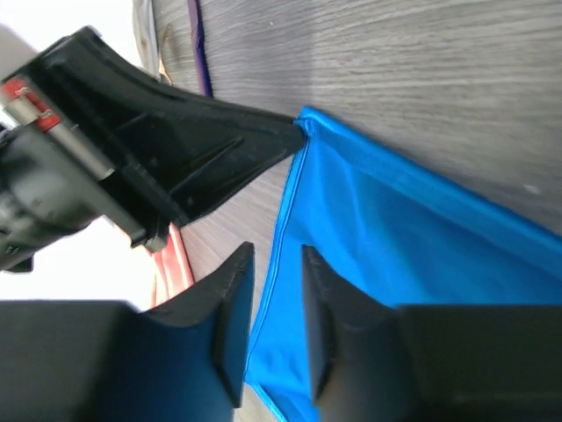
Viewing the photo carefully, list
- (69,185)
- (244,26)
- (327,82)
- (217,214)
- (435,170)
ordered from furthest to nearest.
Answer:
(217,214), (244,26), (327,82), (69,185), (435,170)

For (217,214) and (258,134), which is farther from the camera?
(217,214)

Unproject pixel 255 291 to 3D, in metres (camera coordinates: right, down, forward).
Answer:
(-0.023, 0.070, 0.299)

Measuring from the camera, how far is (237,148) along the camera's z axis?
18.3 centimetres

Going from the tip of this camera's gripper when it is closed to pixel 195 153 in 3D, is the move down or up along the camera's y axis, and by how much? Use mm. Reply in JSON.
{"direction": "up", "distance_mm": 48}

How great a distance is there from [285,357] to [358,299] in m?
0.189

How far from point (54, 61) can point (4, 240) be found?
96mm

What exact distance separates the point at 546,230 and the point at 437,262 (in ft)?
0.133

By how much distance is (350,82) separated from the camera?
0.166 meters

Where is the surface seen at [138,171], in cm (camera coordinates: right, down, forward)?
(-6.9, -1.8, 16.3)

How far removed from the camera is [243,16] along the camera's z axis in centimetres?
24.1

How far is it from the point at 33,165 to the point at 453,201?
18.2 cm

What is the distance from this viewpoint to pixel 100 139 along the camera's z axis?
0.150m

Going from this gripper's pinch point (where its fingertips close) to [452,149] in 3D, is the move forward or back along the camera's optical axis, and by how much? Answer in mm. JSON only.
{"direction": "back", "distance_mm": 20}

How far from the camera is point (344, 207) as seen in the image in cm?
18.1

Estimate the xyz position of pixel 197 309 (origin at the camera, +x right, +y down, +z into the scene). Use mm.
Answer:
(-19, 22, 77)

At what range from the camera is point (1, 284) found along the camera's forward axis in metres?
0.635

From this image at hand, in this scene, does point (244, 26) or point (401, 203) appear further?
point (244, 26)

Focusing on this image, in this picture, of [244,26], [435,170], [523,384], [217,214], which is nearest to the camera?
[523,384]

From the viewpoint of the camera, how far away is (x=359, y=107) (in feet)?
0.539

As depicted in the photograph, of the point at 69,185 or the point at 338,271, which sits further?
the point at 338,271

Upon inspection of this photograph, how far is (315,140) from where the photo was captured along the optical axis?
192 mm

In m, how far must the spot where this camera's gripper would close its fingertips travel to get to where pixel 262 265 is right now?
0.135

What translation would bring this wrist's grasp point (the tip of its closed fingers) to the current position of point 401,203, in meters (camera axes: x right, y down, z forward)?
(0.055, -0.021, 0.001)

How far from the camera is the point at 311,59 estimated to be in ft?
0.617

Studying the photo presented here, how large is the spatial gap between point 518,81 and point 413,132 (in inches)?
1.63

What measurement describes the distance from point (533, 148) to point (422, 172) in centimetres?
4.0
